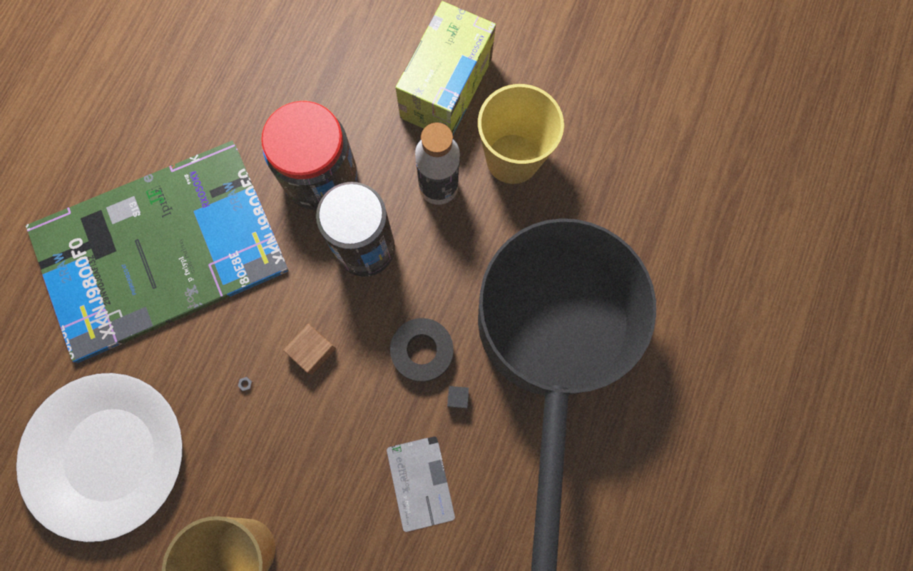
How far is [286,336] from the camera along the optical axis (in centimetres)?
73.6

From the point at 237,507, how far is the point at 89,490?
0.15 meters

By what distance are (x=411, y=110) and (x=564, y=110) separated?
18.1cm

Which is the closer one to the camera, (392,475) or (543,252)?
(392,475)

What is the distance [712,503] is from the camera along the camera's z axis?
2.310 ft

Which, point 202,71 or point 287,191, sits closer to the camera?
point 287,191

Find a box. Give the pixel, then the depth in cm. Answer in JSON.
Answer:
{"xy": [446, 68], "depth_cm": 72.9}

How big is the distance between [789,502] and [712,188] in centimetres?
34.8

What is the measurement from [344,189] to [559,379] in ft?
0.98

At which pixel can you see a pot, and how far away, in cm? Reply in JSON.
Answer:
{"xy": [563, 333], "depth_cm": 73.7}

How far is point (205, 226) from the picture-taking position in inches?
29.54

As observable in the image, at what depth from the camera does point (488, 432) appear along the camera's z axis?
71.7 cm

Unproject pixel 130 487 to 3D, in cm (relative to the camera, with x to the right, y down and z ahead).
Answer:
(-33.4, 20.7, 69.6)

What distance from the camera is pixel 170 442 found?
2.280ft

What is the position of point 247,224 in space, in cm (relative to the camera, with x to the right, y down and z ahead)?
(-23.1, -6.7, 75.2)

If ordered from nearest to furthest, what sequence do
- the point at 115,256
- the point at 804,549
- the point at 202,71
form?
the point at 804,549 < the point at 115,256 < the point at 202,71

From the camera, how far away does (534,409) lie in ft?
2.37

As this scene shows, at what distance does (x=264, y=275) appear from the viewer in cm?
73.9

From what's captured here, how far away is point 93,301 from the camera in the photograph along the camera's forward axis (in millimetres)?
730
